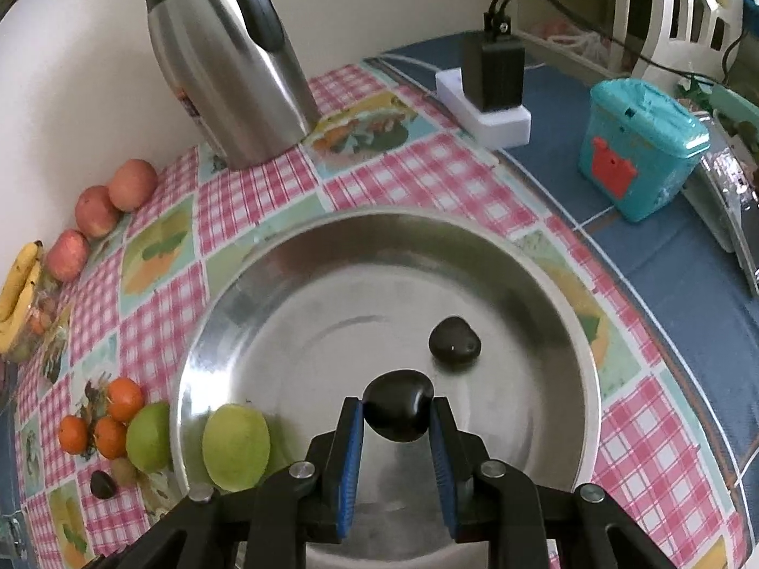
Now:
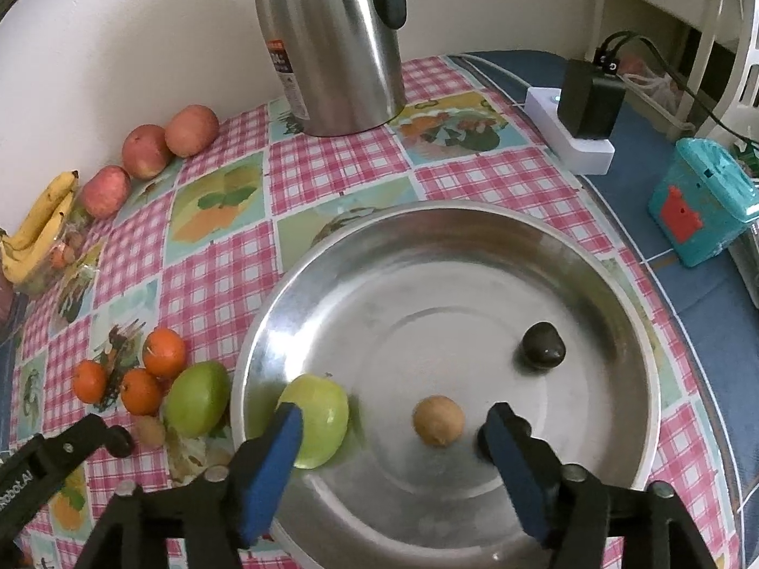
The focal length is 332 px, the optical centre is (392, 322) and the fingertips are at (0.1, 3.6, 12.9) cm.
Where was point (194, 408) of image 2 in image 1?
[149, 447]
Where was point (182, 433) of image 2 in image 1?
[146, 471]
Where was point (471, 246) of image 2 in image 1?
[372, 252]
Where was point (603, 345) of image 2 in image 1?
[525, 330]
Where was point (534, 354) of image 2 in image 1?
[442, 352]
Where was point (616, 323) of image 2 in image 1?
[534, 302]
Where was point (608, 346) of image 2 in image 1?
[530, 330]
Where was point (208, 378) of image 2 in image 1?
[156, 418]
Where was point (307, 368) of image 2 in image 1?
[232, 397]
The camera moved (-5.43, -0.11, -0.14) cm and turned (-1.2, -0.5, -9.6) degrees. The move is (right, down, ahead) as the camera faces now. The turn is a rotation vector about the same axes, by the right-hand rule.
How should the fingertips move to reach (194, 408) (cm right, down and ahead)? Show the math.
Same point in image 1: (149, 447)
Lens distortion: too large to triangulate
Estimated depth ≈ 16.9 cm
Right of the camera ≈ -11.9 cm
Down from the camera ≈ 5.1 cm
From the fingertips = (right, down, depth) − fingertips = (-11.9, 5.1, 16.9) − (0.1, 3.6, 12.9) = (-12.0, 1.5, 4.0) cm
Between the fingers? no
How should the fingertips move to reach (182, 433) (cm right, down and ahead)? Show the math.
Same point in image 1: (146, 471)
Lens distortion: too large to triangulate
Estimated depth ≈ 16.8 cm
Right of the camera ≈ -13.1 cm
Down from the camera ≈ 6.9 cm
From the fingertips = (right, down, depth) − fingertips = (-13.1, 6.9, 16.8) − (0.1, 3.6, 12.9) = (-13.2, 3.3, 3.9) cm
Between the fingers? no
